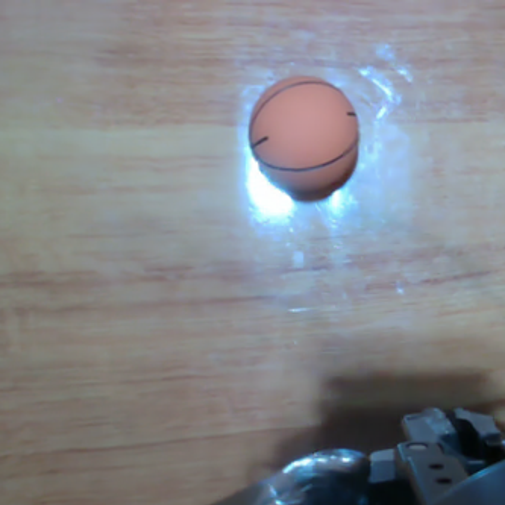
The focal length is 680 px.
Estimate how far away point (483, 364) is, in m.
0.406
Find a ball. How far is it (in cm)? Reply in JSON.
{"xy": [304, 128], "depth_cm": 34.6}
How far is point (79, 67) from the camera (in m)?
0.401
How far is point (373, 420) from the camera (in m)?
0.406
